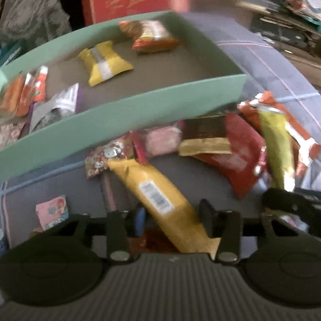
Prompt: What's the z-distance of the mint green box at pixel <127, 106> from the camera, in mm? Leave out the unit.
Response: 164

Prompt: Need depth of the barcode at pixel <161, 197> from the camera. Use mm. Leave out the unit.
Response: 147

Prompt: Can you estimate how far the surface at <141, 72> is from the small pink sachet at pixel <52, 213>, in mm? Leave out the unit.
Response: 225

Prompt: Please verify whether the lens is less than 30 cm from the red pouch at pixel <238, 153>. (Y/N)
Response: Y

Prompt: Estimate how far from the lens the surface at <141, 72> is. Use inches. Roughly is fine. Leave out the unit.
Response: 10

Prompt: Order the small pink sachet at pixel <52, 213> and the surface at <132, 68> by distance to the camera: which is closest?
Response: small pink sachet at pixel <52, 213>

